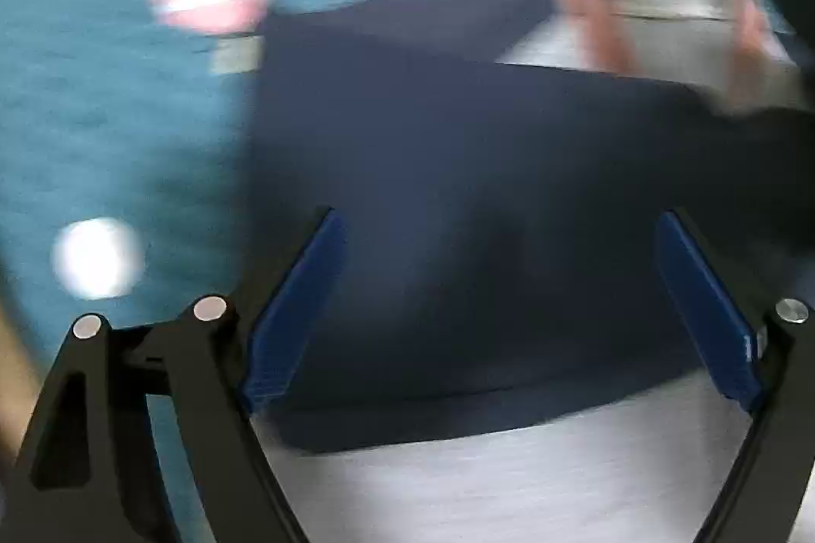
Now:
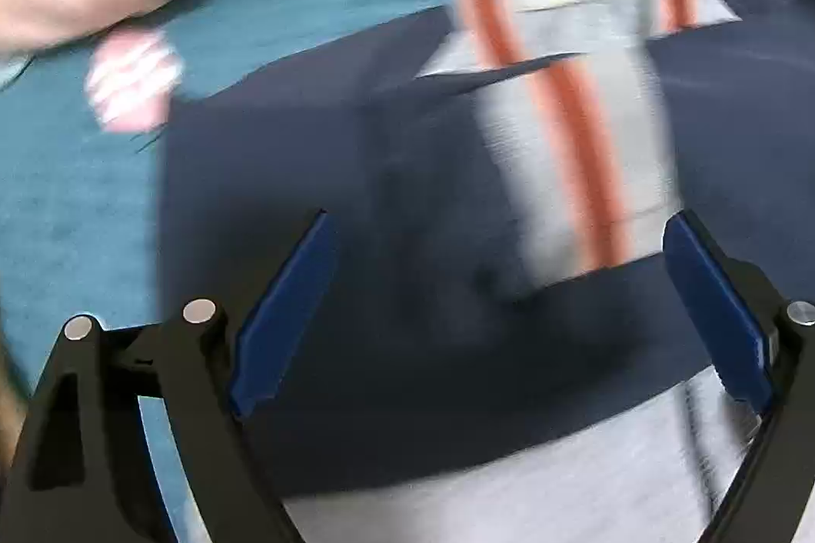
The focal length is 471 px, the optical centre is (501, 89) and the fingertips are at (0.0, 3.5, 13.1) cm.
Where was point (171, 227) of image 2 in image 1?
[261, 140]
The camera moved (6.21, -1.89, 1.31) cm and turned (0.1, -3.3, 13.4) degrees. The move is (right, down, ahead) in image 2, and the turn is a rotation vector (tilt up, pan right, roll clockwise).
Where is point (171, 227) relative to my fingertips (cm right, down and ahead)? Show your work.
Same point in image 1: (261, 140)
Lens distortion: too large to triangulate
Depth ≈ 18.5 cm
Right of the camera ≈ -16.5 cm
Down from the camera ≈ 6.9 cm
Offset = (right, down, depth) - fingertips = (-16.5, 6.9, 18.5) - (0.0, 3.5, 13.1) = (-16.5, 3.4, 5.4) cm
Is that point where the fingertips would close? no
